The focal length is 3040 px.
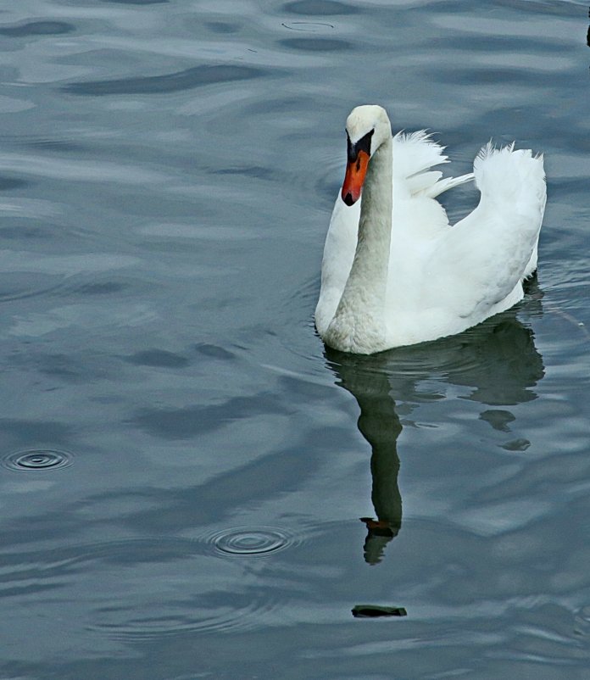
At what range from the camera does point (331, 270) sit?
20.3 meters

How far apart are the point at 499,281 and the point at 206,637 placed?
6.97 meters

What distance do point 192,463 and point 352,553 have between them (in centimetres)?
195

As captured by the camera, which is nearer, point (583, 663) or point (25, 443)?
point (583, 663)

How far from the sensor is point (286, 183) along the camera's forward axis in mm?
24641

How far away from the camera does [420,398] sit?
1792cm

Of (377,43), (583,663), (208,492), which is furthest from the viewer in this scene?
(377,43)

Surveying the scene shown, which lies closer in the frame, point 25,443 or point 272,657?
point 272,657

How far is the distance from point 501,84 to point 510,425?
1241cm

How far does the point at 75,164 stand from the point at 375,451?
907 centimetres

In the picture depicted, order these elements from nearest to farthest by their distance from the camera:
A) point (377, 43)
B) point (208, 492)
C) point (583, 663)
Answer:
point (583, 663) < point (208, 492) < point (377, 43)

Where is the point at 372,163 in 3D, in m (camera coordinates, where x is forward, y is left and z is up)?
(18.72, -0.48, 1.09)

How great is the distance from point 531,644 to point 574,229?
10.1 m

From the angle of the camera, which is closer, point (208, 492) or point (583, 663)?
point (583, 663)

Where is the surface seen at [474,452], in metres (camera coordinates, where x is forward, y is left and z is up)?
(16.56, -0.98, -0.61)

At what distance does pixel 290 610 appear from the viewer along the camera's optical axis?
13.6 meters

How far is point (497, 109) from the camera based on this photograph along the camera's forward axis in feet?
91.5

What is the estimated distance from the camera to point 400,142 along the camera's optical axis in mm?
22344

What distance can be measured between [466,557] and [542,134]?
1264 cm

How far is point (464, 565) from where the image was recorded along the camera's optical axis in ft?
46.9

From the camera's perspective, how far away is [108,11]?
110ft

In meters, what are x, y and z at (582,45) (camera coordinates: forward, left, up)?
(31.06, -2.94, 3.01)

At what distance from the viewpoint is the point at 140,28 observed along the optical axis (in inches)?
1272
